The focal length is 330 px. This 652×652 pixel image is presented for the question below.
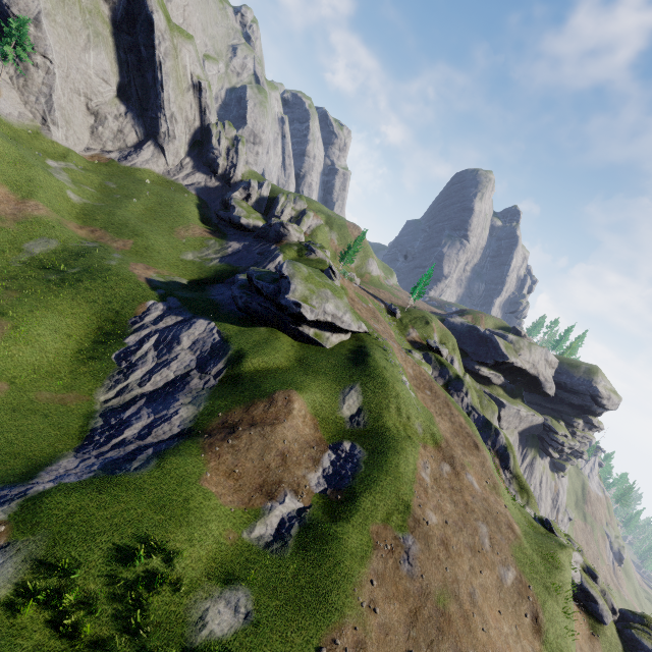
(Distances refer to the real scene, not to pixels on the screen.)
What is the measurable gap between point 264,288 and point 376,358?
14.4 metres

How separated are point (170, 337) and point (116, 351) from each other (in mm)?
4702

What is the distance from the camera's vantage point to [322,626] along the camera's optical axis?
1451 cm

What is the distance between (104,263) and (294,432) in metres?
30.3

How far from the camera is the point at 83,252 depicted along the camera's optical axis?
38.3 metres

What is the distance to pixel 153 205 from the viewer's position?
55875mm

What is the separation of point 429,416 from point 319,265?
2792 centimetres

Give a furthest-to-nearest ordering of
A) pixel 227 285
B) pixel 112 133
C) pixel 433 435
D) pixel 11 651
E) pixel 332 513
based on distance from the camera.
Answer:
pixel 112 133 → pixel 227 285 → pixel 433 435 → pixel 332 513 → pixel 11 651

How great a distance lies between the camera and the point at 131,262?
134 ft

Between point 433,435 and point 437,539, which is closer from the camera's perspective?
point 437,539

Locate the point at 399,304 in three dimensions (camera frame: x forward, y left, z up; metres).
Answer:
(67.56, -15.31, 4.54)

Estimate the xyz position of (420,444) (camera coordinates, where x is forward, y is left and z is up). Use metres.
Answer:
(29.45, -8.51, -10.72)

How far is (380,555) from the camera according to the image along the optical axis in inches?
727

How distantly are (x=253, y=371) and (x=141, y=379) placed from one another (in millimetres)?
9632

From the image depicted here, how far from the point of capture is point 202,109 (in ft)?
224

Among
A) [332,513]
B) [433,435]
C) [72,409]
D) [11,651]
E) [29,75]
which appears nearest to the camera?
[11,651]

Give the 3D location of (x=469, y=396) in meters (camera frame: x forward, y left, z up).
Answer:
(48.22, -21.17, -10.47)

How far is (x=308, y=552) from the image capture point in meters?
17.3

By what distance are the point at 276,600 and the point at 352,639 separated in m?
3.75

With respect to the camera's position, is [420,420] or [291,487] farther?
[420,420]

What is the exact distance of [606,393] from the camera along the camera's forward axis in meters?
71.7

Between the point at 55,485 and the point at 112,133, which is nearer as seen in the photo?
the point at 55,485

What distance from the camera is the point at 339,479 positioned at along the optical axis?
75.4 ft
